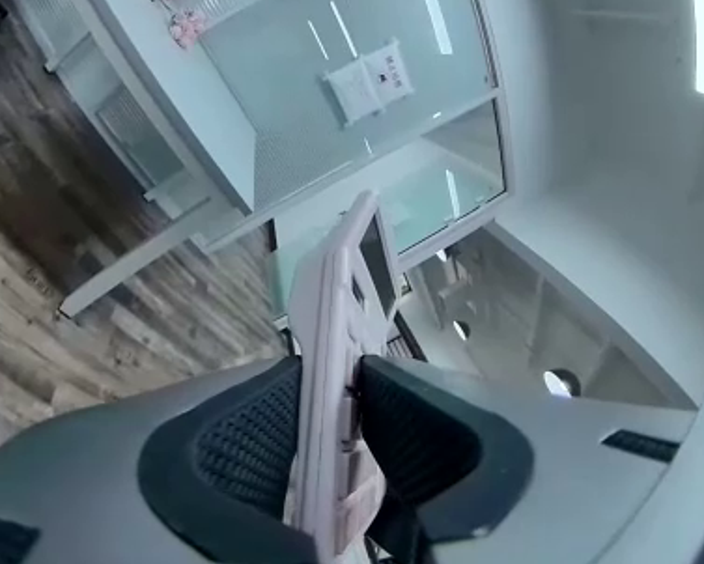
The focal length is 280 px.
I'd like the distance from the camera to the point at (310, 25). Measure in meters. Roughly is fine.
Answer:
1.1
depth from camera for the point at (335, 21)
Measure in meters. Roughly is fine.
Answer:
1.1
Say how far the point at (555, 172) is from the point at (256, 266). Measure in meters. Roughly is fine.
Answer:
3.1
